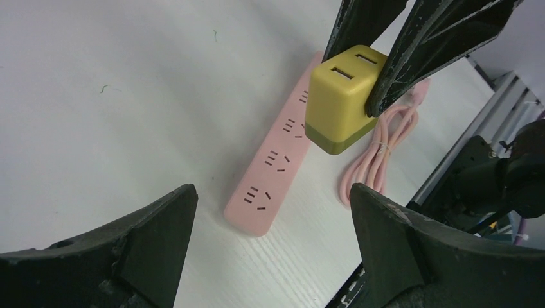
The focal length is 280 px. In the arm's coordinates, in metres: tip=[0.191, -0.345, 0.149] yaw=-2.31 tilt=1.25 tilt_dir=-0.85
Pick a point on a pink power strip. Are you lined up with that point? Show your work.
Pink power strip: pixel (259, 194)
Spot straight below the gripper: (235, 216)
Error right in the picture: about 0.021 m
Error up in the picture: about 0.021 m
Picture right, in the arm's axes = (cos(yaw), sin(yaw)) = (cos(-2.31), sin(-2.31)) = (-0.674, -0.739)
Picture up, in the arm's axes = (-sin(yaw), cos(yaw)) = (0.739, -0.674)
Move = error right * picture right + error up * picture up = 0.021 * (-0.674, -0.739) + 0.021 * (0.739, -0.674) = (0.001, -0.030) m
Goal = tip + move = (0.191, -0.345) + (0.001, -0.030) = (0.192, -0.375) m
Length of the move = sqrt(0.001^2 + (-0.030)^2) = 0.030 m
Lined up (within 0.02 m)? 0.030 >= 0.02, so no
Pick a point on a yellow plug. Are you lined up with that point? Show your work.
Yellow plug: pixel (345, 76)
Spot straight below the gripper: (235, 216)
Error right in the picture: about 0.020 m
Error up in the picture: about 0.044 m
Picture right, in the arm's axes = (cos(yaw), sin(yaw)) = (cos(-2.31), sin(-2.31)) = (-0.674, -0.739)
Picture up, in the arm's axes = (-sin(yaw), cos(yaw)) = (0.739, -0.674)
Move = error right * picture right + error up * picture up = 0.020 * (-0.674, -0.739) + 0.044 * (0.739, -0.674) = (0.019, -0.044) m
Goal = tip + move = (0.191, -0.345) + (0.019, -0.044) = (0.210, -0.389) m
Length of the move = sqrt(0.019^2 + (-0.044)^2) = 0.048 m
Lined up (within 0.02 m)? 0.048 >= 0.02, so no
